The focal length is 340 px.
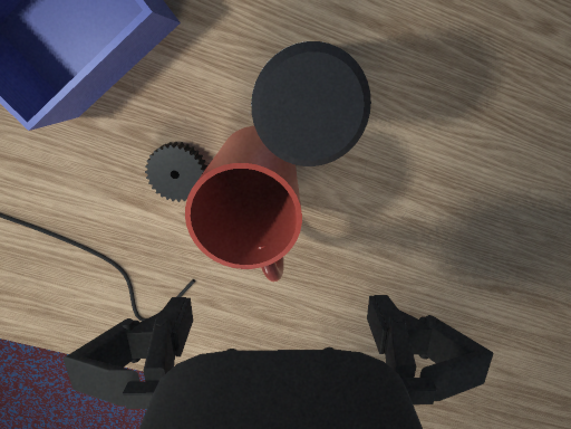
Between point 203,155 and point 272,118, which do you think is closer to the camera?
point 272,118

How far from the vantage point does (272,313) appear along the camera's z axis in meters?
0.360

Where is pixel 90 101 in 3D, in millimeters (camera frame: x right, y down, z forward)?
(-150, -87, 261)

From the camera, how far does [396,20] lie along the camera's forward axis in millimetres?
250

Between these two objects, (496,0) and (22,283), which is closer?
(496,0)

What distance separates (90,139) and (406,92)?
26.2cm

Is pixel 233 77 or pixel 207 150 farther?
pixel 207 150

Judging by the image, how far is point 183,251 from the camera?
32.8cm

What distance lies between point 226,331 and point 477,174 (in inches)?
11.56

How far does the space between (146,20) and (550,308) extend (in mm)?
453

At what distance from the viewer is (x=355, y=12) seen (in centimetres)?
24.7

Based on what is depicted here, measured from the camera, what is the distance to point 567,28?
0.829ft

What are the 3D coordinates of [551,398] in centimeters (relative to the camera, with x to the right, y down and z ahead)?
(32.9, 22.7, 41.8)

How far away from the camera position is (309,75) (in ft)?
0.460

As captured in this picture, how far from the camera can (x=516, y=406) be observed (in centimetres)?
42.3

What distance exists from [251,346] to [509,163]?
31.4 centimetres

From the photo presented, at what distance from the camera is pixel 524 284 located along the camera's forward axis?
348mm

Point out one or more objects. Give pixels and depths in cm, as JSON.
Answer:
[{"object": "bin", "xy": [66, 46], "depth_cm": 25.2}, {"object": "can", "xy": [310, 103], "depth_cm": 14.5}, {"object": "gear", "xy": [172, 162], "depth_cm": 27.6}, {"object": "mug", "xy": [245, 207], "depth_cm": 27.9}]
